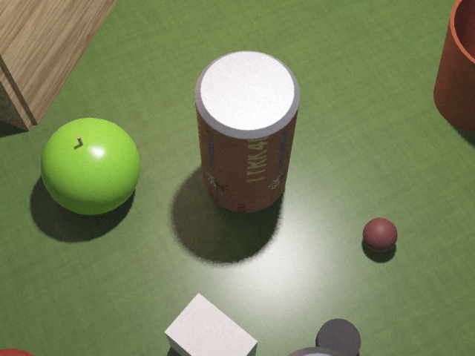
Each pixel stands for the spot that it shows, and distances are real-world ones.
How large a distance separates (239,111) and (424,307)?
20.2 centimetres

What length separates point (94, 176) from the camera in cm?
43.3

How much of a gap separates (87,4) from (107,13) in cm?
4.1

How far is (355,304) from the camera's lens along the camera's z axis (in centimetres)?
45.5

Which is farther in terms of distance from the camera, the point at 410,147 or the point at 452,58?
the point at 410,147

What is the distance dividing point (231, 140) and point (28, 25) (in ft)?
0.611

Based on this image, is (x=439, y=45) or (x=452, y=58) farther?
(x=439, y=45)

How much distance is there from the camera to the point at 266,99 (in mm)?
388

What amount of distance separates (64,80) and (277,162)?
8.67 inches

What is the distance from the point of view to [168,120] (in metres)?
0.523

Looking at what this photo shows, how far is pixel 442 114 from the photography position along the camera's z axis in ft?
1.720

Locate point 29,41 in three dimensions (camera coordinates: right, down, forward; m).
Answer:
(-0.154, -0.101, 0.465)

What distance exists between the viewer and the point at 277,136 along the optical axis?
0.389 metres

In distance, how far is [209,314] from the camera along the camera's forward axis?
406 mm

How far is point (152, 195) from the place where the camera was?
1.617 ft

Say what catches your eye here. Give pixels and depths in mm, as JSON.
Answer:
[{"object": "cap", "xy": [339, 337], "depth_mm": 431}, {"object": "can", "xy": [246, 128], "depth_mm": 378}]

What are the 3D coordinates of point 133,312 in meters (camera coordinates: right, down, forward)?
(-0.075, 0.097, 0.452)

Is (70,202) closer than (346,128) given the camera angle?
Yes
